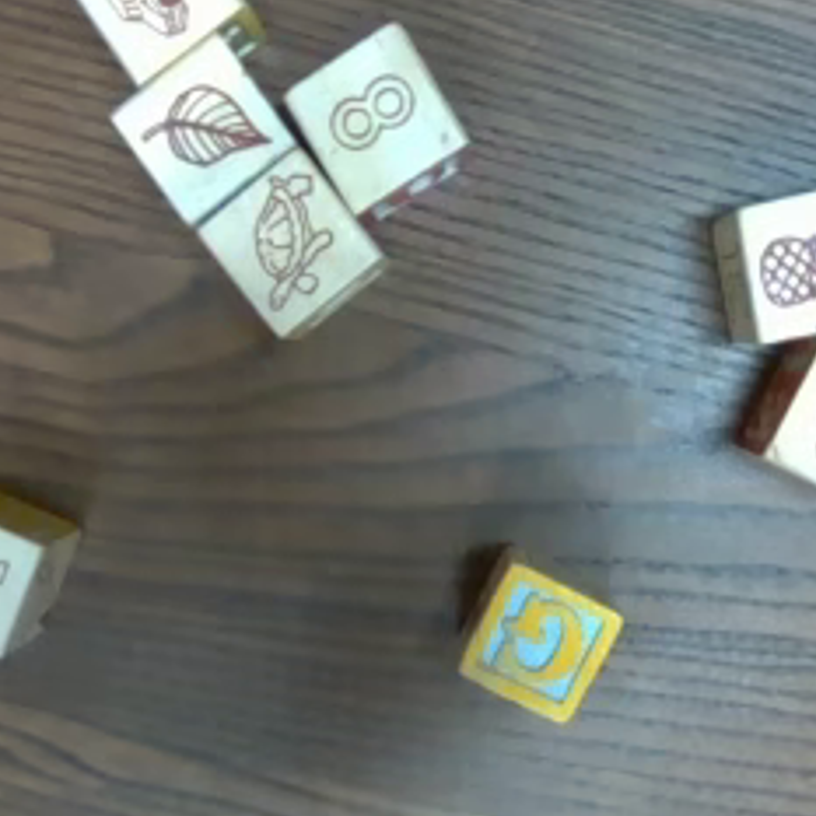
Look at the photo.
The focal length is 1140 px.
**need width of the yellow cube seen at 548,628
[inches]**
1.2 in

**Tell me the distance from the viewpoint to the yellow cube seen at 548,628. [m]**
0.265 m

